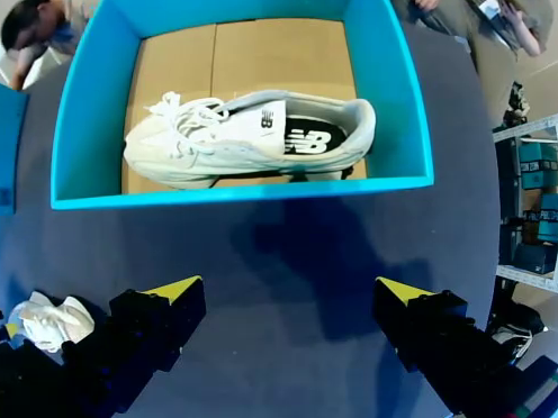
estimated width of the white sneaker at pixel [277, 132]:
3.0 inches.
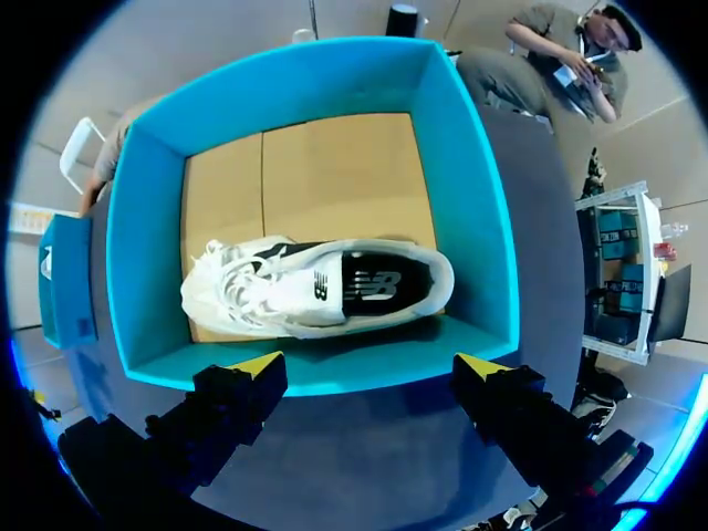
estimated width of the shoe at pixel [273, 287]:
2.8 inches.
